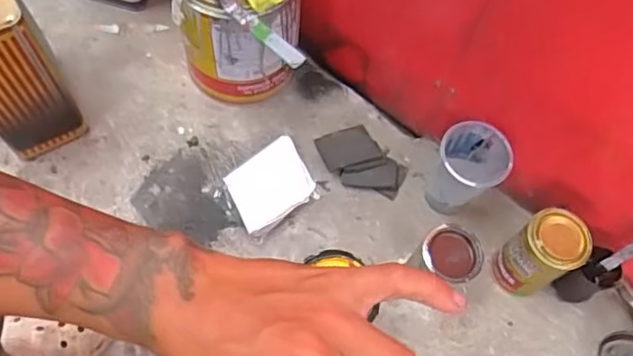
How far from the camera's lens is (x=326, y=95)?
872 millimetres

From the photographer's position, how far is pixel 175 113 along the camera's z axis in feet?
2.737

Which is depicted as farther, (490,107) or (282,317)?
(490,107)

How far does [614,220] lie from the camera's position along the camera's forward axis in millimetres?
691

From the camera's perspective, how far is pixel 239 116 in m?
0.841

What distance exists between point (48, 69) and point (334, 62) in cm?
39.9

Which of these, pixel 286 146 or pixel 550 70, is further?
pixel 286 146

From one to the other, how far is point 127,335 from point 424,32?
0.578 m

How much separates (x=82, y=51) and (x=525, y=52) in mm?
628

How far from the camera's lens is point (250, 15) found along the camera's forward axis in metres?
0.657

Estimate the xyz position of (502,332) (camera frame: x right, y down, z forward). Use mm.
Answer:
(237, 197, 738)

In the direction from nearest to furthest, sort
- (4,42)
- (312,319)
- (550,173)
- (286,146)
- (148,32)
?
(312,319)
(4,42)
(550,173)
(286,146)
(148,32)

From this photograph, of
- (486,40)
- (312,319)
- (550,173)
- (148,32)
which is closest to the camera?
(312,319)

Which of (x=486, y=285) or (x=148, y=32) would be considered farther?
(x=148, y=32)

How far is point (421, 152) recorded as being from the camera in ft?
2.775

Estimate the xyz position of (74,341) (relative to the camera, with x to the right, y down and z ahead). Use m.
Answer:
(-0.272, 0.185, 0.651)

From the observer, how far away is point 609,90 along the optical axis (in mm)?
603

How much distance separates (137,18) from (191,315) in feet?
2.443

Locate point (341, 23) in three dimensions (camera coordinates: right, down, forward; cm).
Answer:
(3.5, -21.5, 80.7)

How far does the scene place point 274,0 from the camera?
0.671m

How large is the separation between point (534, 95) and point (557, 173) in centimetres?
11.4

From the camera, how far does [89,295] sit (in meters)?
0.258

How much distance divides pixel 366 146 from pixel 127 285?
1.907ft
